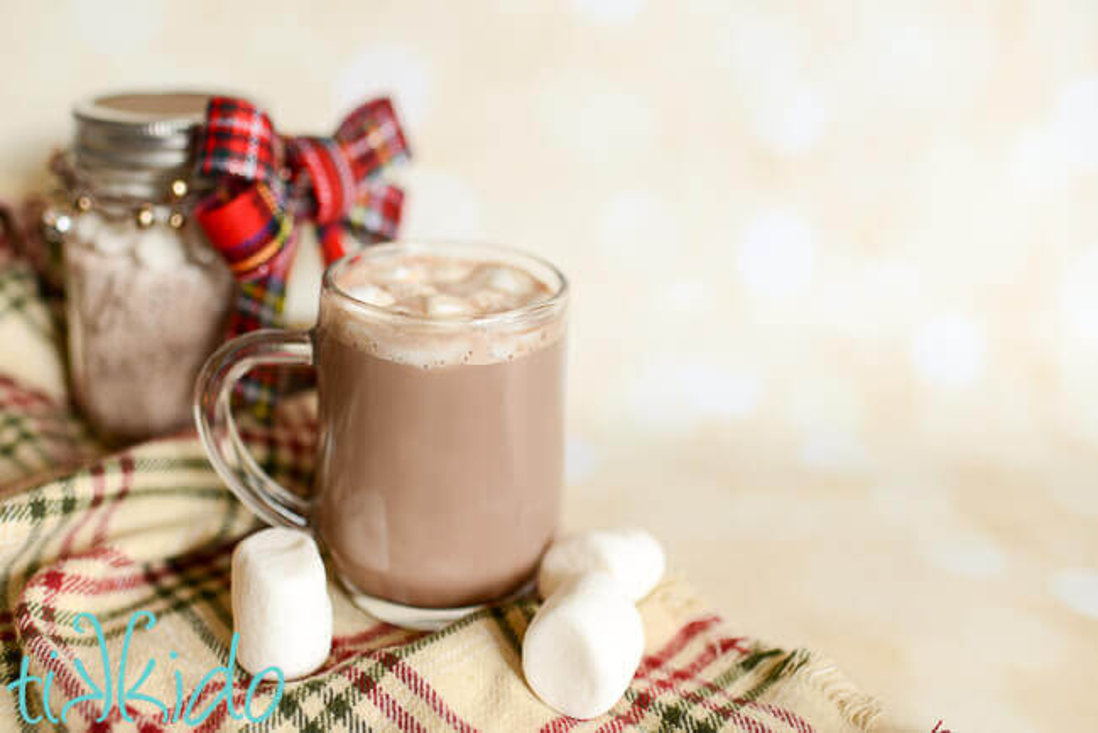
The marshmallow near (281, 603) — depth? 18.7 inches
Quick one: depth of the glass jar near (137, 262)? 21.9 inches
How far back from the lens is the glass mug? 19.3 inches
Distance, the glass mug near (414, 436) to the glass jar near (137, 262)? 5.4 inches
